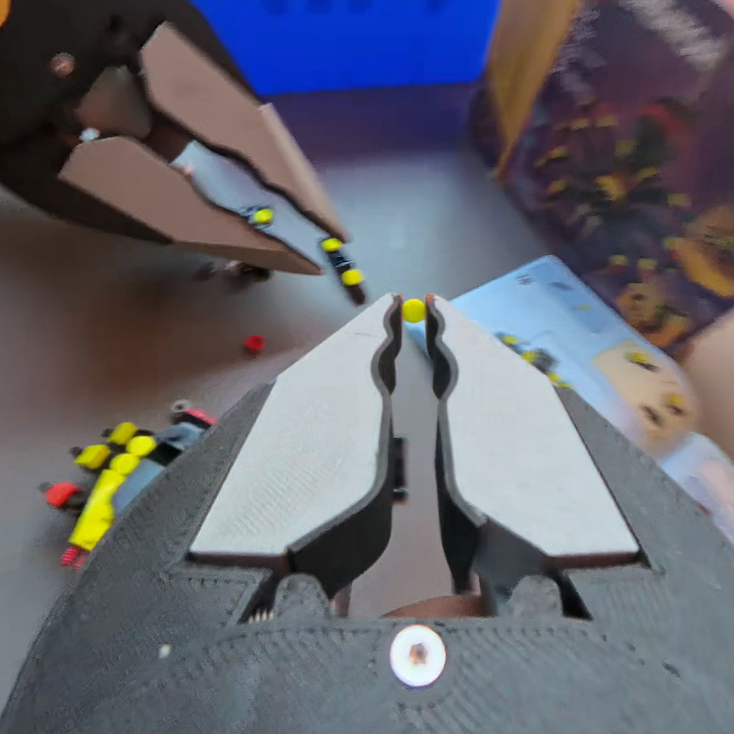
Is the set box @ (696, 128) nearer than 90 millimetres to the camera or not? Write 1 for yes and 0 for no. 0
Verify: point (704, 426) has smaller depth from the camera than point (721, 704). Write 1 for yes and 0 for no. 0
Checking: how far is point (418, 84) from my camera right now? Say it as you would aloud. three hundred eighteen millimetres
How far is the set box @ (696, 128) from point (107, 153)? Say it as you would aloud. two hundred twenty-one millimetres
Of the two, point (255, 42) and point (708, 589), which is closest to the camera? point (708, 589)
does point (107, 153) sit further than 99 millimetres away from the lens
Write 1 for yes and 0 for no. 1
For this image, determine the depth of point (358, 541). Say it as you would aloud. seventy-two millimetres
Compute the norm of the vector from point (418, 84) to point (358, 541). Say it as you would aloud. three hundred forty-one millimetres
